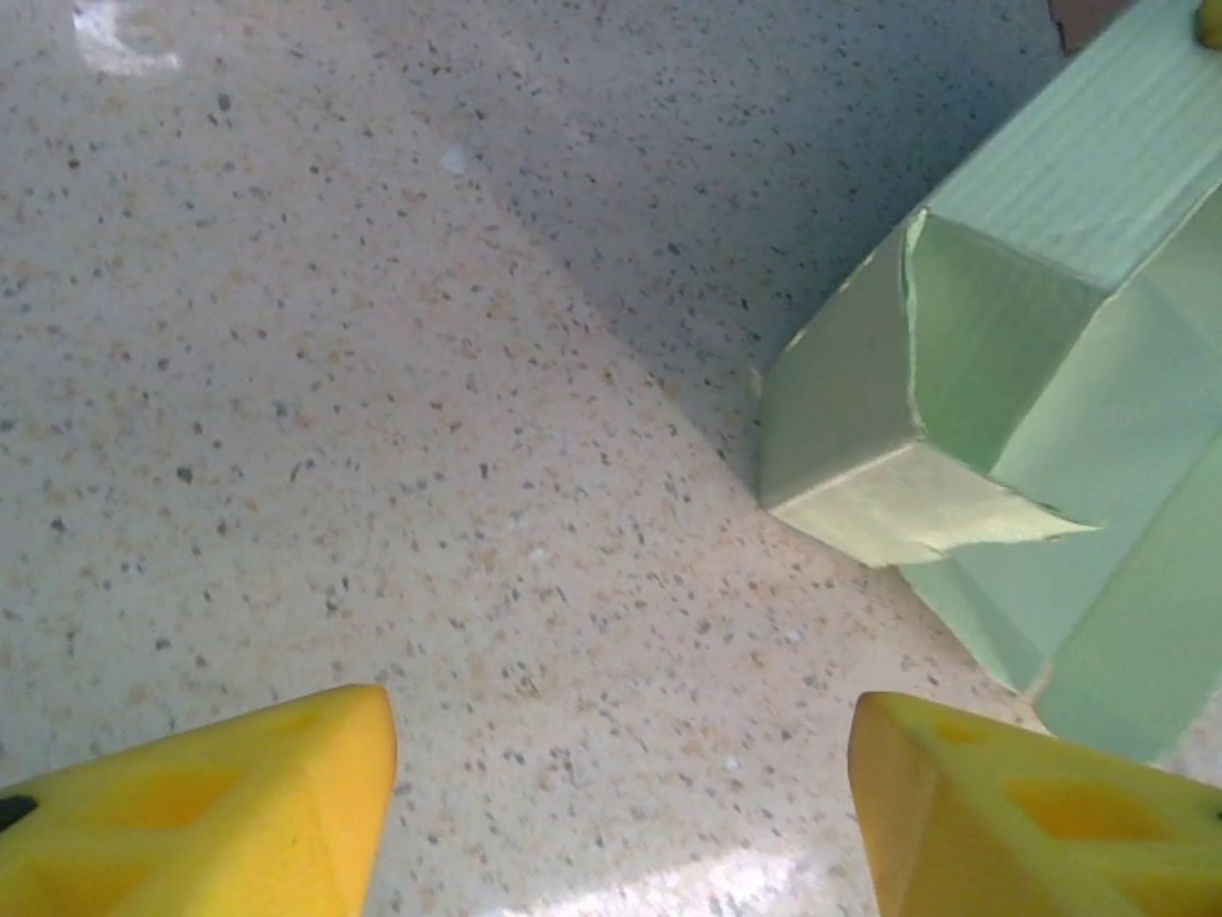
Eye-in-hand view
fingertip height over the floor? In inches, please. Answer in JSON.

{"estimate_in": 4.2}

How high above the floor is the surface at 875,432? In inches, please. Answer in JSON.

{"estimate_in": 2.8}

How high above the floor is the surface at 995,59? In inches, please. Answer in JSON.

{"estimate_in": 0.0}

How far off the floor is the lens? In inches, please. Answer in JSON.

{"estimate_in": 7.8}

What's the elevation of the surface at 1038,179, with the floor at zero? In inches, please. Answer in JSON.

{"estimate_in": 4.2}

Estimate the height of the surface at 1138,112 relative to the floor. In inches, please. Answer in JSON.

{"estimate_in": 4.5}

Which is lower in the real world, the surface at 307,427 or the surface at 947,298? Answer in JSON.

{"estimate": "surface at 307,427"}

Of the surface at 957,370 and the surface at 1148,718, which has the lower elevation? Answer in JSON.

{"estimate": "surface at 1148,718"}

